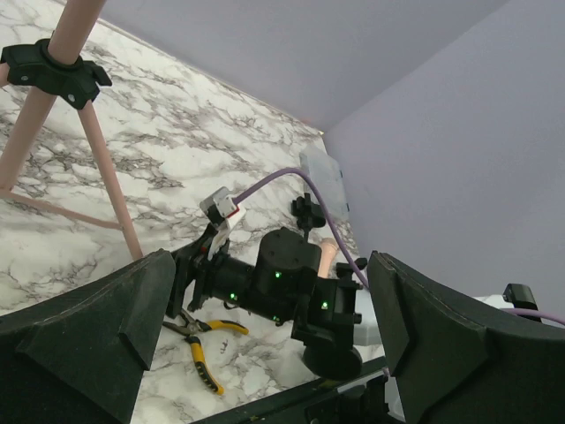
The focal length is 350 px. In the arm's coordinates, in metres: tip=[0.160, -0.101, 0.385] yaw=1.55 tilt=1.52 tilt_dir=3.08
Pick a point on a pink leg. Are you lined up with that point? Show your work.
Pink leg: pixel (86, 115)
Where the gripper would land if lowered straight down: (33, 382)
Gap right in the image ≈ -0.079 m (measured in the arm's xy plane; from this camera angle, the point appears right of the landing spot)
Gap up in the image ≈ 0.158 m
Image right, in the arm's axes = (cos(yaw), sin(yaw)) = (cos(1.55), sin(1.55)) = (0.021, 1.000)
Image up, in the arm's axes = (-sin(yaw), cos(yaw)) = (-1.000, 0.021)
Move = gap right × image right + gap up × image up = -0.079 × (0.021, 1.000) + 0.158 × (-1.000, 0.021) = (-0.160, -0.076) m
New position = tip + move = (0.160, -0.101) + (-0.160, -0.076) = (0.000, -0.177) m
Length of the move = √((-0.160)² + (-0.076)²) = 0.177 m
Lined up (within 0.02 m)? 0.177 ≥ 0.02, so no
